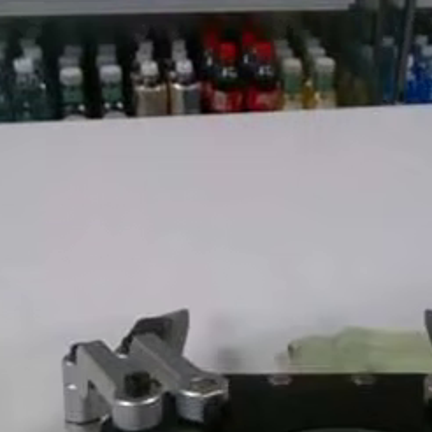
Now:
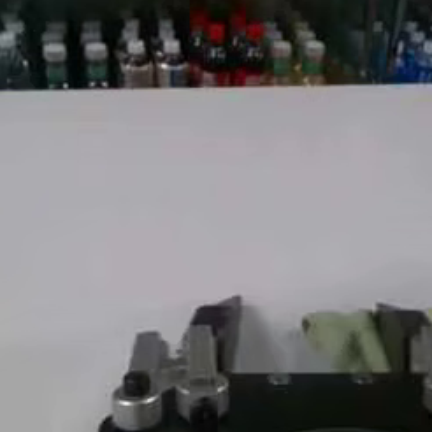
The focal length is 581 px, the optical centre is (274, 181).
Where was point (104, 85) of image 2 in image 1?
[118, 106]
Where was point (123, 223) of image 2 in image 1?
[123, 250]
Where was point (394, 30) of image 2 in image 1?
[403, 45]
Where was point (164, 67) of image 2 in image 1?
[177, 87]
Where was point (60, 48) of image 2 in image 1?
[76, 71]
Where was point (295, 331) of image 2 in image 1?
[281, 352]
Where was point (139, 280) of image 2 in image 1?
[136, 304]
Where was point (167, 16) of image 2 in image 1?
[180, 37]
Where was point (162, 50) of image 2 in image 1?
[175, 70]
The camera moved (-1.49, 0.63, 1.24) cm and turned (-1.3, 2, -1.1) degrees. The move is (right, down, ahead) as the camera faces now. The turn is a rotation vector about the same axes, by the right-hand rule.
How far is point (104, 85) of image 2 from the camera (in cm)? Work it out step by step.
Same point in image 1: (118, 106)
Lens distortion: small
Without the rotation = (118, 106) rotated by (1.3, -2, 1.1) degrees = (97, 89)
Shift in x = 97 − 104 = -7 px, too small to triangulate
Depth by eye ≈ 112.2 cm
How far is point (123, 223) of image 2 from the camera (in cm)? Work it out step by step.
Same point in image 1: (123, 250)
Lens distortion: small
Without the rotation = (123, 250) rotated by (1.3, -2, 1.1) degrees = (100, 234)
Shift in x = 100 − 123 = -23 px
Pixels from centre = 100 − 274 = -174 px
Depth = (focal length × move right − pixels from centre × move ahead) ÷ shift = (581 × (-1.49) − (-174) × 1.24) ÷ (-23) = (-865.69 − (-215.76)) ÷ (-23) = -649.93 ÷ (-23) = 28.3 cm
